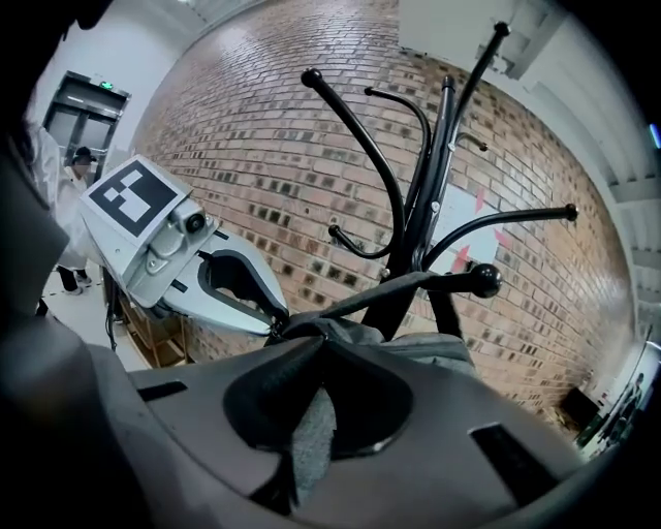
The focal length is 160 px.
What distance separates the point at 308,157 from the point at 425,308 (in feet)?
2.318

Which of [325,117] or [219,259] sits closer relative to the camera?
[219,259]

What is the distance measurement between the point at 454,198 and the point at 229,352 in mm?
1276

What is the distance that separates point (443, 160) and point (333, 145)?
482 millimetres

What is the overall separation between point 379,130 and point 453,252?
0.509 meters

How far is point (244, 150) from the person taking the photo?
23.46 inches

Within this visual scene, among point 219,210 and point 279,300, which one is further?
point 219,210

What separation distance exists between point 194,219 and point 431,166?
0.897ft

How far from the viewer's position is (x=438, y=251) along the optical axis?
0.171 meters

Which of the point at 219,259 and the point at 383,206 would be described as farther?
the point at 383,206

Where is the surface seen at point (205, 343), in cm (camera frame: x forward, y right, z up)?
(79.1, -81.7, -53.0)

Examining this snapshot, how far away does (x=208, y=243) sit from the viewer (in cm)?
11.9

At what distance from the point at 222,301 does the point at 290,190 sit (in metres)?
0.557

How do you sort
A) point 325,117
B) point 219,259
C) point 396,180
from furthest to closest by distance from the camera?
point 325,117 → point 396,180 → point 219,259

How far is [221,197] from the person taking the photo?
2.140 ft

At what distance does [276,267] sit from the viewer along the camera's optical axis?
2.005ft

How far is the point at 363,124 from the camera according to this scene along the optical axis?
1.532ft

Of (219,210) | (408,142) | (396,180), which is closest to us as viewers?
(396,180)

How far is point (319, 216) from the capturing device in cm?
54.7

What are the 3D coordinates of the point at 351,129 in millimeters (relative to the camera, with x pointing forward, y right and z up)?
(128, 22, 133)

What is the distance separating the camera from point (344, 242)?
24.9 centimetres

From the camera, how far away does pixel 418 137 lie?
0.426m

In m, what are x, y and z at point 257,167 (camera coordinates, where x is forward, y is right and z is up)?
(0.587, -0.317, 0.416)
